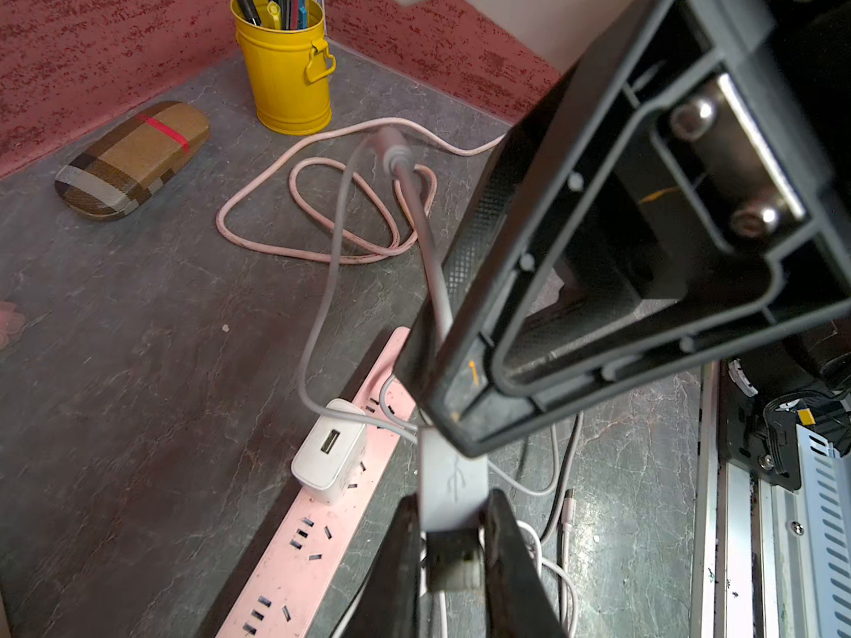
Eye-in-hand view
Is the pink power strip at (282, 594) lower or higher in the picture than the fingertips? Lower
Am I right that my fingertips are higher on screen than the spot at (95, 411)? No
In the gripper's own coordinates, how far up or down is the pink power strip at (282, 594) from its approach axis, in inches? Down by 6.4 in
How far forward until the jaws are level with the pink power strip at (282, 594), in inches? 2.6 in
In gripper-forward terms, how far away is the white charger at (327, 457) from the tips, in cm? 9.2 cm
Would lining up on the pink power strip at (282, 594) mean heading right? No
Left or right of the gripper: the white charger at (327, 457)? Left
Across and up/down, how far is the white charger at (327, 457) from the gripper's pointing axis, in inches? Left by 2.7 in, down by 3.4 in
